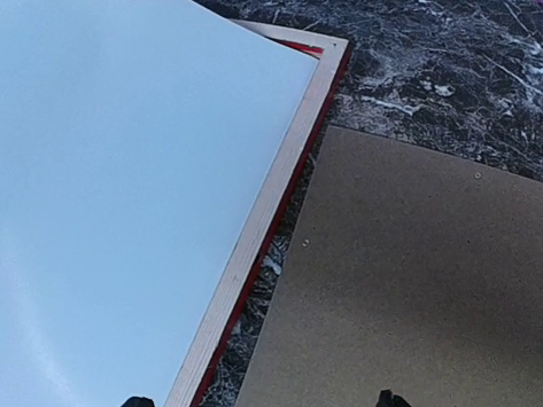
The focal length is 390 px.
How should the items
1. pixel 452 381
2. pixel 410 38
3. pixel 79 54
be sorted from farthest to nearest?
pixel 410 38 > pixel 79 54 > pixel 452 381

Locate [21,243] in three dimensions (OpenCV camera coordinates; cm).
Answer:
(-18.2, 2.8, 24.6)

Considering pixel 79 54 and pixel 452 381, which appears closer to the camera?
pixel 452 381

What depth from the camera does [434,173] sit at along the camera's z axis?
0.849 ft

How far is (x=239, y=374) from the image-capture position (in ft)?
0.78

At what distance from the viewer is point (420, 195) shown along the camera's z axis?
256 millimetres

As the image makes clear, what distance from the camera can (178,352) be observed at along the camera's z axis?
0.24m

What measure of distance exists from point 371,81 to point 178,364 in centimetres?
25.5

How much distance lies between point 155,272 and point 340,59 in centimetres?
20.8

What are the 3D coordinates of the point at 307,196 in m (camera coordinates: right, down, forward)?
(0.024, -0.005, 0.269)

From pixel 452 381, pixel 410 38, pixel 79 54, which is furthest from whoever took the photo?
pixel 410 38

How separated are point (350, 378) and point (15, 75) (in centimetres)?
30.3

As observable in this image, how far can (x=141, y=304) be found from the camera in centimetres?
24.7

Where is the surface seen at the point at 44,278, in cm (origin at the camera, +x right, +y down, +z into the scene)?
(-15.7, 5.1, 23.8)

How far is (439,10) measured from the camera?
1.044ft

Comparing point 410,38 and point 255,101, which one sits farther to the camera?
point 410,38

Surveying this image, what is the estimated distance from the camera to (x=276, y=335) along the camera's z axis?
0.24 metres

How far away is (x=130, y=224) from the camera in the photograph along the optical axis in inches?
10.02

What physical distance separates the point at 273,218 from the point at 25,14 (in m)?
0.23

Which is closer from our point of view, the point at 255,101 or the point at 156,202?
the point at 156,202

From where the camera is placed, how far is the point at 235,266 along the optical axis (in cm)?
24.6

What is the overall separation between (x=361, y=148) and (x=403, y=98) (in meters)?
0.06
